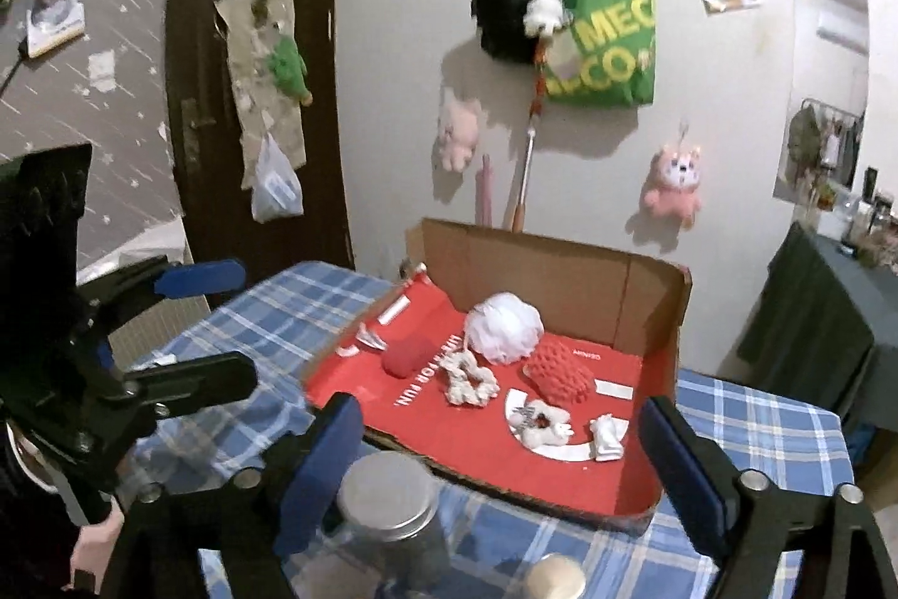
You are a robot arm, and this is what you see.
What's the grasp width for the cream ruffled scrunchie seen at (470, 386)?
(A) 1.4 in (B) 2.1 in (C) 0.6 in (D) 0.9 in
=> B
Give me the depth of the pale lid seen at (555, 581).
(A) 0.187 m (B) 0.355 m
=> A
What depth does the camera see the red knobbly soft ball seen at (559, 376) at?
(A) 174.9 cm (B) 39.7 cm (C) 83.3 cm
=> B
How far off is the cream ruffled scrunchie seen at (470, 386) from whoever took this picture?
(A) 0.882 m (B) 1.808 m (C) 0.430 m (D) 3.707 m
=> C
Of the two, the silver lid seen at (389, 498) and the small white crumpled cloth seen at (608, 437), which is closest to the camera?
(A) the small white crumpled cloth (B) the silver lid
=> B
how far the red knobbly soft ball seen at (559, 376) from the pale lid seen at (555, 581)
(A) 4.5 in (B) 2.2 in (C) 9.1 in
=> C
